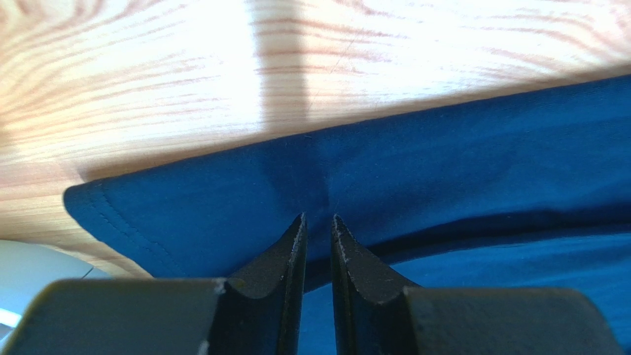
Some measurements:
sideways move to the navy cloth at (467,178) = 7 centimeters to the right
